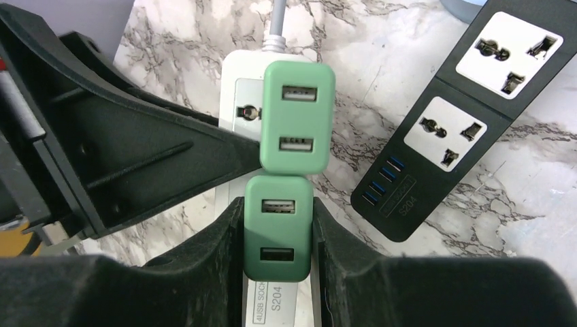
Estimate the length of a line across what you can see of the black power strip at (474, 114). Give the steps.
Physical span: about 4.9 cm
Endpoints: (433, 77), (499, 137)
Span in pixels = sqrt((499 - 433)^2 + (137 - 77)^2) = 89 px
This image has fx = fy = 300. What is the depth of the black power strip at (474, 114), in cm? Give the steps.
Depth = focal length * physical span / span in pixels = 300 * 4.9 / 89 = 16.5 cm
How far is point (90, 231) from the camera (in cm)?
13.1
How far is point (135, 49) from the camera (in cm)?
40.9
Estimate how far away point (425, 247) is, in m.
0.220
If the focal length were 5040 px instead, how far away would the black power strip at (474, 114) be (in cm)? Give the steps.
Depth = focal length * physical span / span in pixels = 5040 * 4.9 / 89 = 277.5 cm
